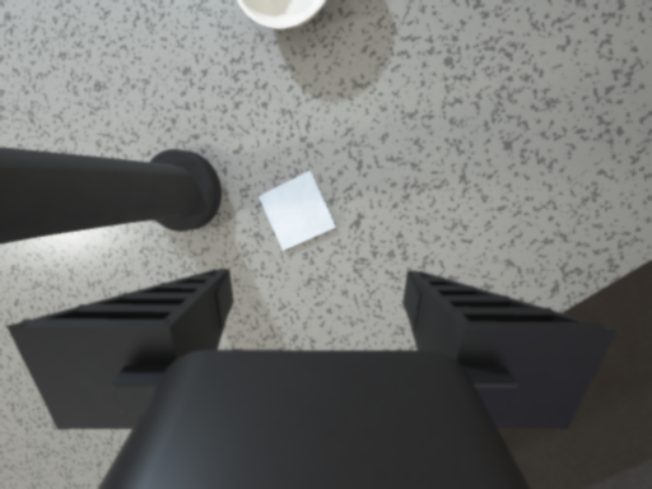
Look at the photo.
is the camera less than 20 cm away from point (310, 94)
no
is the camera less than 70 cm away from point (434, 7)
yes
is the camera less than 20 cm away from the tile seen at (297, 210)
no
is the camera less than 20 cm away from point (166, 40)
no
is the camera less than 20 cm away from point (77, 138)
no
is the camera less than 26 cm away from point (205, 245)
no
